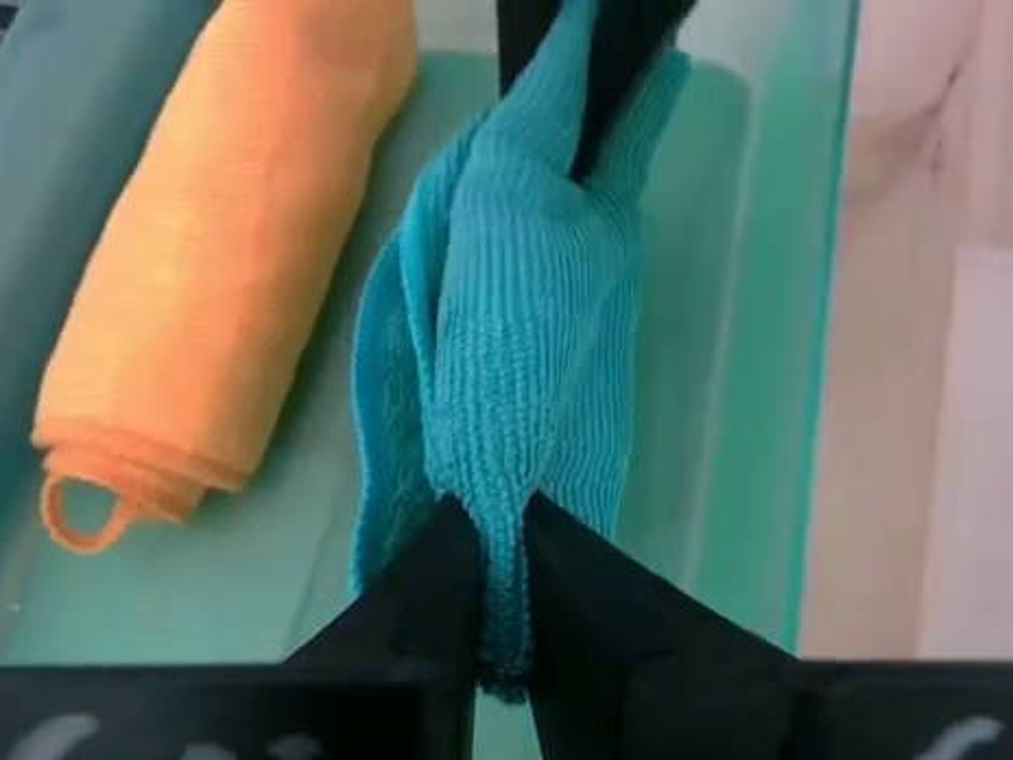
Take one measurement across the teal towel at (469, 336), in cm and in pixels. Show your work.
Physical span: about 5.0 cm
Edges: (358, 319), (632, 362)
Apparent span = sqrt((632 - 358)^2 + (362 - 319)^2) = 277 px
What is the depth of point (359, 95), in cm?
16.7
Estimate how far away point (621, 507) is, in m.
0.146
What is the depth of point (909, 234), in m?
0.150
